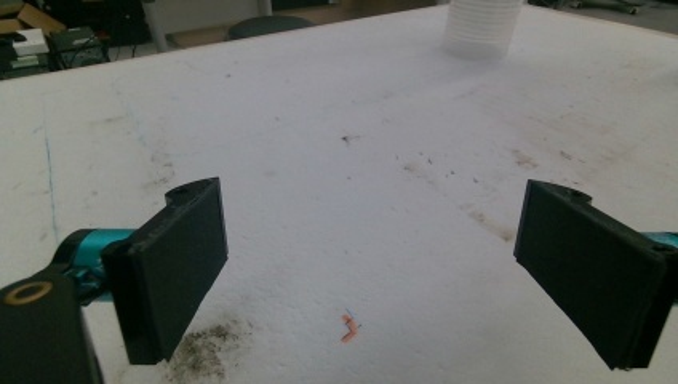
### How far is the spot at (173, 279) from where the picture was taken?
7.1 centimetres.

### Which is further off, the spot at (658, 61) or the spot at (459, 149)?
The spot at (658, 61).

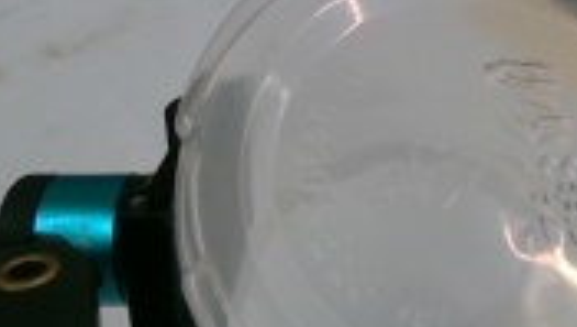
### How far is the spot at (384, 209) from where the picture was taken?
8.6 centimetres.

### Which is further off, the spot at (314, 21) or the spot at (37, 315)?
The spot at (314, 21).

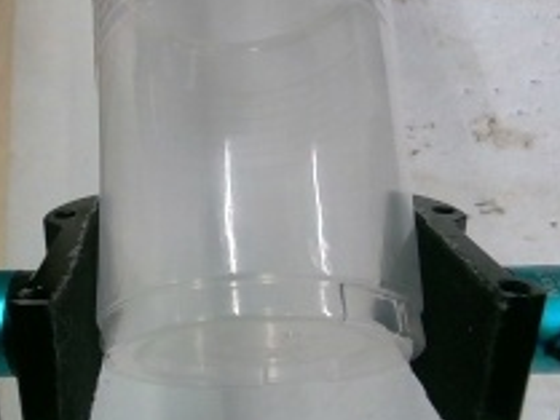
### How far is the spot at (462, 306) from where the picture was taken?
8.1 centimetres.

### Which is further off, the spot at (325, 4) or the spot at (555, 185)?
The spot at (555, 185).

